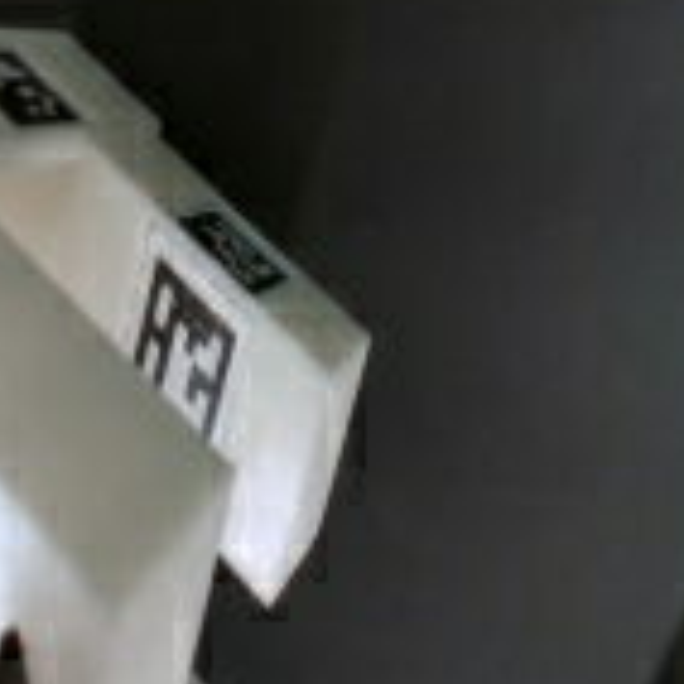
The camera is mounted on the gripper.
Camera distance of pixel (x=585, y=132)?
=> It's roughly 7.7 inches from the lens.
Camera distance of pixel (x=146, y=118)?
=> It's roughly 7.3 inches from the lens.
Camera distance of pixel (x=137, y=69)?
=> It's roughly 7.6 inches from the lens.
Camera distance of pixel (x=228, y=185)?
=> It's roughly 7.8 inches from the lens.
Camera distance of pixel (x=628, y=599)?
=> It's roughly 8.7 inches from the lens.
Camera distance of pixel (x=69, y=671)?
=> It's roughly 3.3 inches from the lens.
